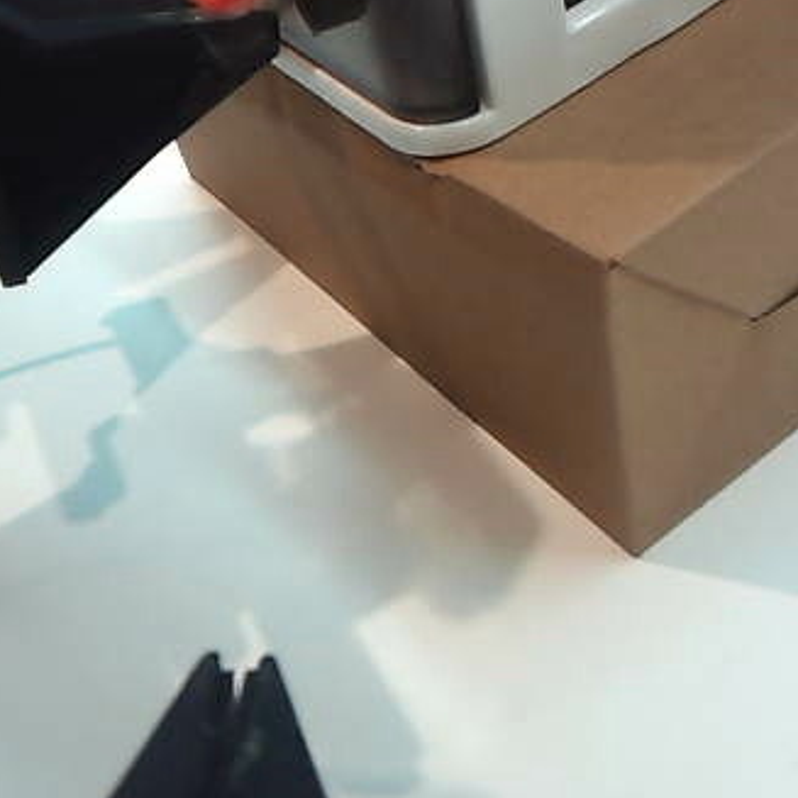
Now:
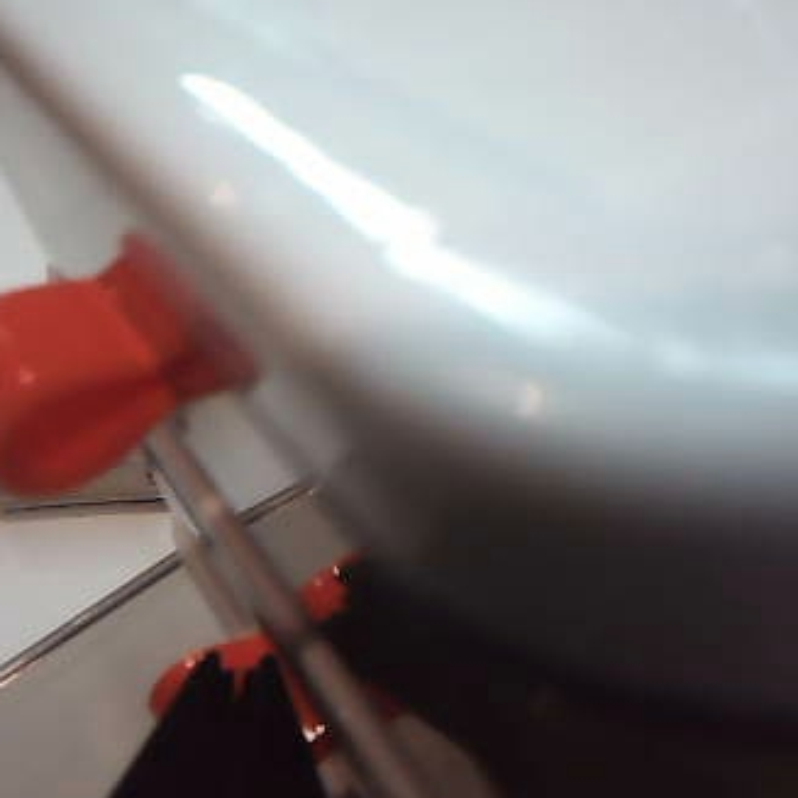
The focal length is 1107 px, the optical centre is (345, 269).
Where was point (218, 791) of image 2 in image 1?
on the gripper
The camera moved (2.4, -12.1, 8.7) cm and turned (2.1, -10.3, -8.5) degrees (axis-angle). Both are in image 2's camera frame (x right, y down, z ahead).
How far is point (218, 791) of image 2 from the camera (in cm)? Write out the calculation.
Match in image 1: it moves with the camera, so can't triangulate
Estimated depth ≈ 8.1 cm
